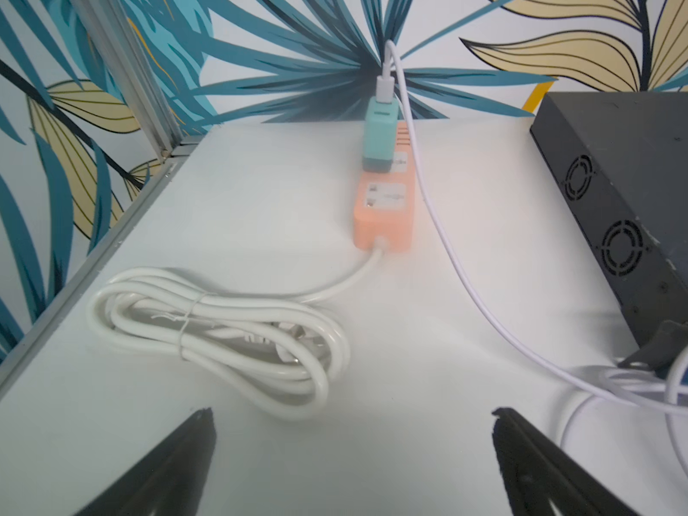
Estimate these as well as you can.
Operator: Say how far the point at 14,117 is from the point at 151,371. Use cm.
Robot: Approximately 26.2 cm.
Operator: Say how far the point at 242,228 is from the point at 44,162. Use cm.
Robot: Approximately 20.7 cm.
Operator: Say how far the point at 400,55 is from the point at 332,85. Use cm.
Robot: Approximately 9.3 cm.
